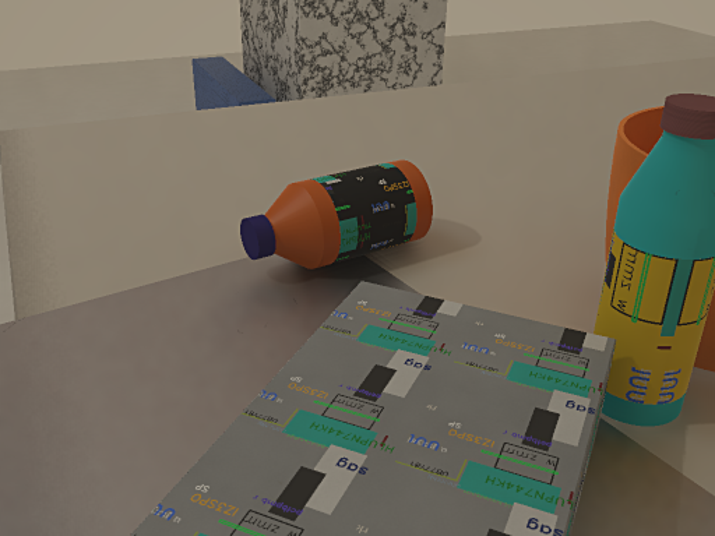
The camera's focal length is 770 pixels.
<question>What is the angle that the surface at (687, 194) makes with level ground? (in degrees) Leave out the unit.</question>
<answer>68</answer>
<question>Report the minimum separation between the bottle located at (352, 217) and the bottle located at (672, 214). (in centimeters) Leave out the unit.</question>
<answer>18</answer>
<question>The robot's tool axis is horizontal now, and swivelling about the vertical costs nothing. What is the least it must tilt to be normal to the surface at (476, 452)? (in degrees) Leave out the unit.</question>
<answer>90</answer>
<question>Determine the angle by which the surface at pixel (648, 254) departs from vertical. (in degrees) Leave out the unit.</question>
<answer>1</answer>
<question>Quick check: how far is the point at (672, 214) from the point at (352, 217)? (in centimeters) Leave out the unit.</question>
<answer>24</answer>
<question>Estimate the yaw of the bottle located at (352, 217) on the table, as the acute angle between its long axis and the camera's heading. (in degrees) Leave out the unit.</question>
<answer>57</answer>
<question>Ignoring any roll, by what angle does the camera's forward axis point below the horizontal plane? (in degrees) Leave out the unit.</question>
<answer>28</answer>
